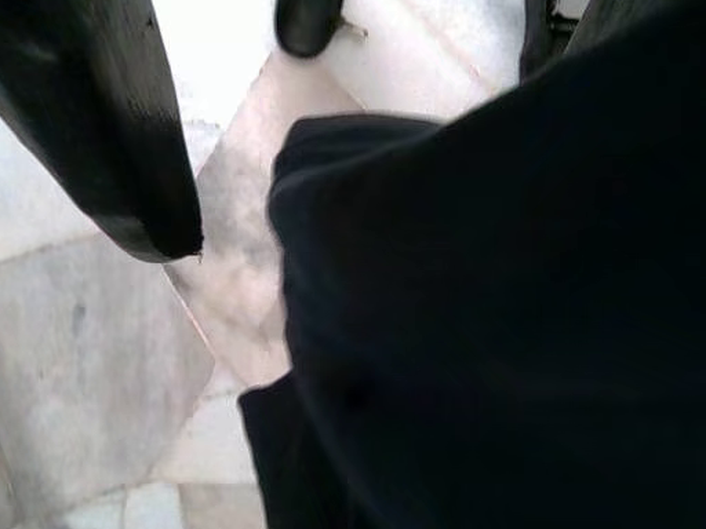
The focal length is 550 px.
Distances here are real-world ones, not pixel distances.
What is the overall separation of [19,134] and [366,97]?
1.960 ft

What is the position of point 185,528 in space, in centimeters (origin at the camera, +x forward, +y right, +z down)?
(70.5, -22.0, 34.7)

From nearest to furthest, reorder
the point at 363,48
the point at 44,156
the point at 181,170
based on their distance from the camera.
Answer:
the point at 44,156, the point at 181,170, the point at 363,48

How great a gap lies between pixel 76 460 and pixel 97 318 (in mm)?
191

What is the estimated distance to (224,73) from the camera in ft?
2.04

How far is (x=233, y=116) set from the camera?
2.061ft

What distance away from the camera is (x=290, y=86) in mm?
627

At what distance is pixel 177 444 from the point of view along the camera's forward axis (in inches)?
26.99

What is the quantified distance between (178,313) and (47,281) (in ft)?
0.51

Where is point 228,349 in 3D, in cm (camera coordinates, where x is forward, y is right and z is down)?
(67.0, -15.2, 10.3)

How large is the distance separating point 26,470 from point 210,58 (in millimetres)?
555

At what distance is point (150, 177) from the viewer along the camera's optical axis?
0.07 m

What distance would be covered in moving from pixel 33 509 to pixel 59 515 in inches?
1.33

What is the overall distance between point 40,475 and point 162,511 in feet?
0.52

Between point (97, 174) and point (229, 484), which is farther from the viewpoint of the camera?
point (229, 484)

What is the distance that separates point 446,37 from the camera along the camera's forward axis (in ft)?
2.07

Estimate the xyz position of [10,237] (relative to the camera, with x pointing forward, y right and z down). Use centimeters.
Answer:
(63.5, -39.7, -3.1)

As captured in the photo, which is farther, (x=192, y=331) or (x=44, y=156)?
(x=192, y=331)

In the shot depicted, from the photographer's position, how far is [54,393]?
2.184 ft

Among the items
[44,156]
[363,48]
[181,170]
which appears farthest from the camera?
[363,48]

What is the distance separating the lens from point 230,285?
2.163 feet

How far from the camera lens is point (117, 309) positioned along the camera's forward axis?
65.5 cm

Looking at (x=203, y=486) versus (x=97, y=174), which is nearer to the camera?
(x=97, y=174)
